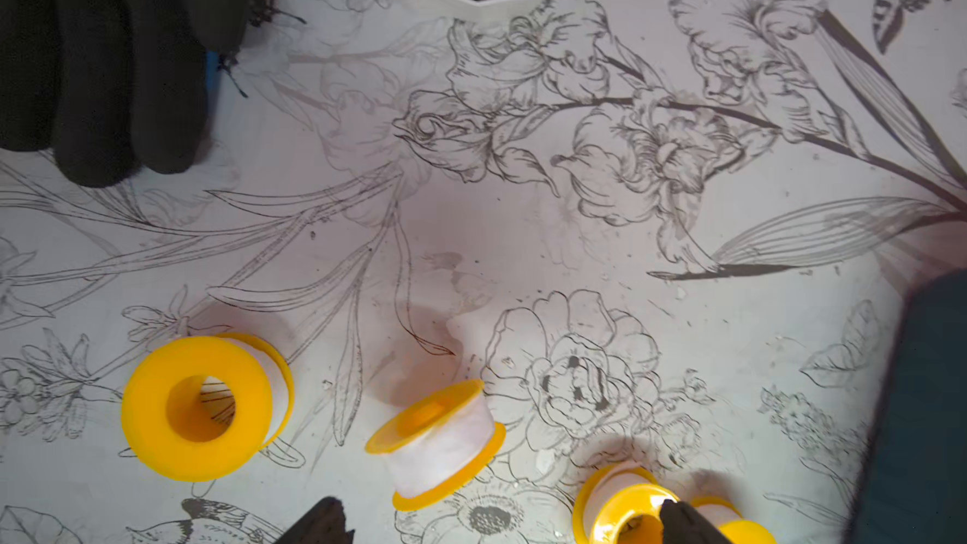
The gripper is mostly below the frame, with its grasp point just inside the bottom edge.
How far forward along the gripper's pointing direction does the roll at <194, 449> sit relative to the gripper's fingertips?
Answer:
roughly 5 cm
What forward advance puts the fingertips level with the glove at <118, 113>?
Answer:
roughly 12 cm
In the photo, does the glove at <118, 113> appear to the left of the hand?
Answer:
yes
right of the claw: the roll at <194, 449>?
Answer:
no
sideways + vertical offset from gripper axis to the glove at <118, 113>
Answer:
17 cm left, then 9 cm up
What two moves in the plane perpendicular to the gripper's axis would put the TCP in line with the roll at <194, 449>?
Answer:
14 cm left, then 3 cm down
